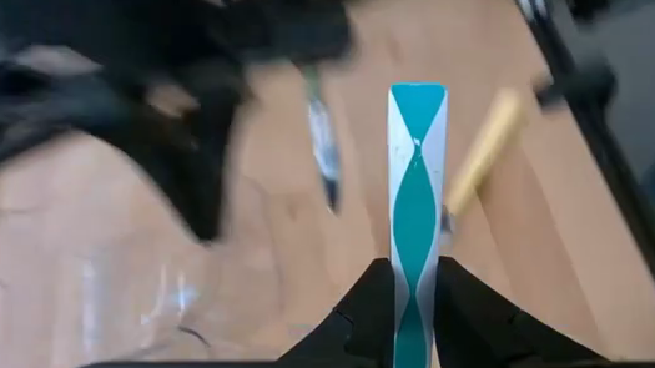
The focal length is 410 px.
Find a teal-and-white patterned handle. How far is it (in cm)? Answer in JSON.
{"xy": [417, 172], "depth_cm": 8.9}
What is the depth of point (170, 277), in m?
0.414
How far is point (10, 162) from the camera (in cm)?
58.4
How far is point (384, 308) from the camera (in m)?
0.076
